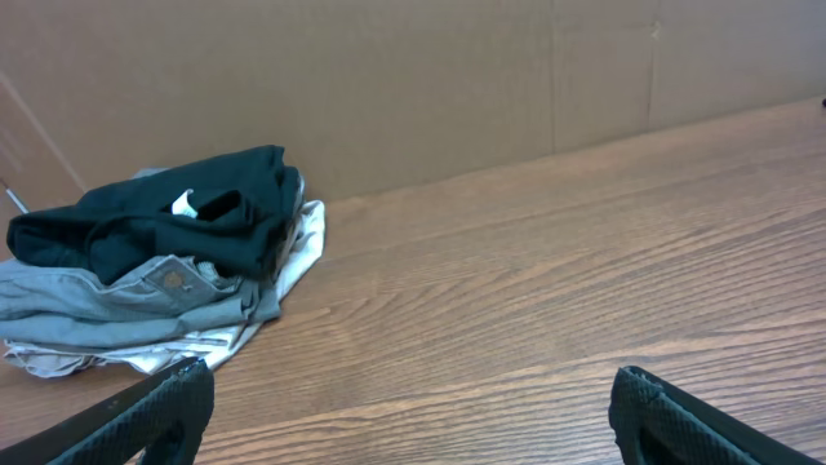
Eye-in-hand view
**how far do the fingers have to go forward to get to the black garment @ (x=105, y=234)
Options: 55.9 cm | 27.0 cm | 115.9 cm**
27.0 cm

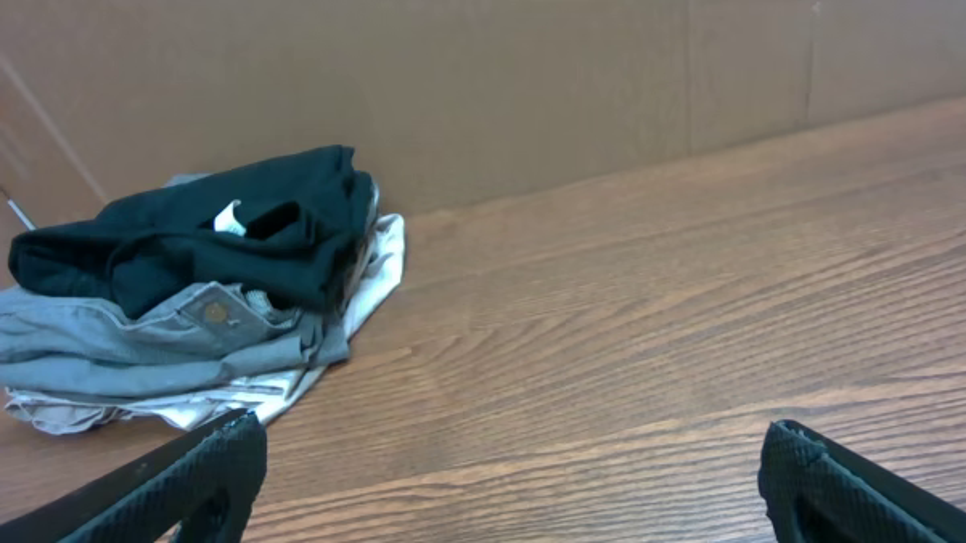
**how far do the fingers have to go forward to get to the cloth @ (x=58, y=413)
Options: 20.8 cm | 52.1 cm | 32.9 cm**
20.8 cm

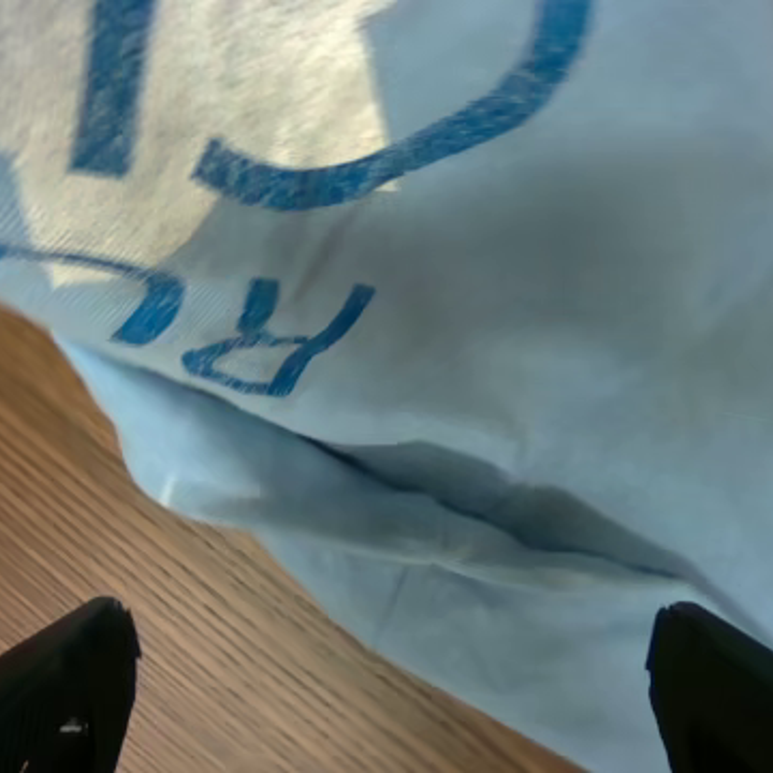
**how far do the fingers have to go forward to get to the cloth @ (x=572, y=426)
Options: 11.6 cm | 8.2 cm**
8.2 cm

